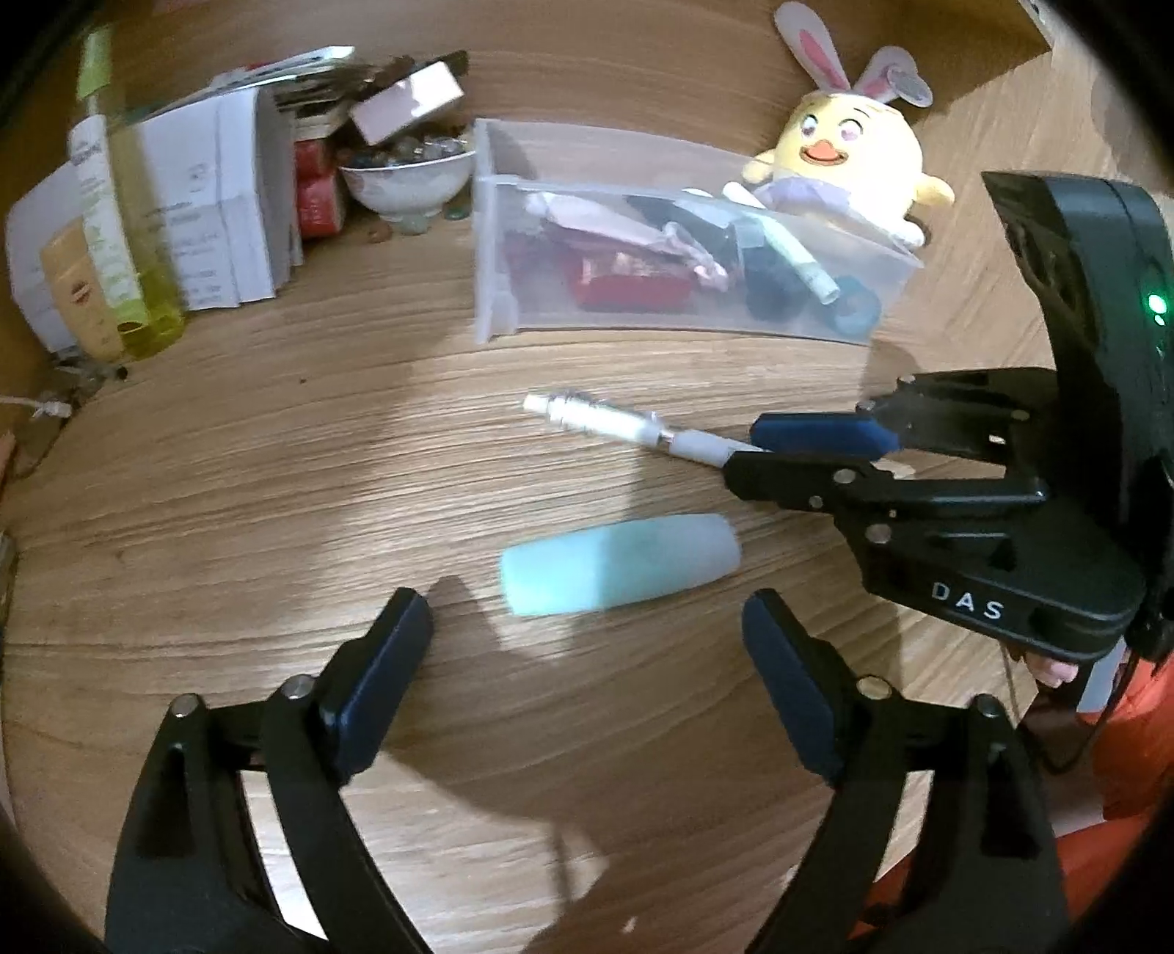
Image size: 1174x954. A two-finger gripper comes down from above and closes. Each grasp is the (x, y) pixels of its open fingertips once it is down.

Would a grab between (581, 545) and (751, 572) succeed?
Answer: No

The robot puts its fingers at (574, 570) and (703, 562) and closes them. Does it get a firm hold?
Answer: No

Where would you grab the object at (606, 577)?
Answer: [[603, 507], [646, 642]]

